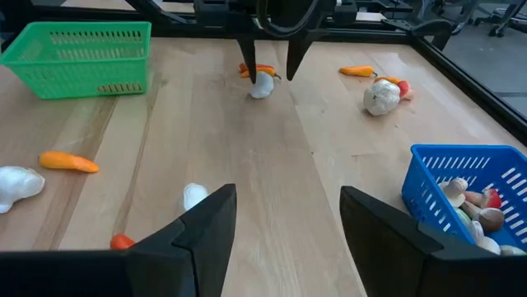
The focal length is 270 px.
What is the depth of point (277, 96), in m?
0.39
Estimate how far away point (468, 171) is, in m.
0.27
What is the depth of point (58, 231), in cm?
21.9
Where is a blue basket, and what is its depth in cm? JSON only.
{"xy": [491, 165], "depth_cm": 26.7}
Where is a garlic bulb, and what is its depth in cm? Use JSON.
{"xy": [264, 85], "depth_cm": 35.8}
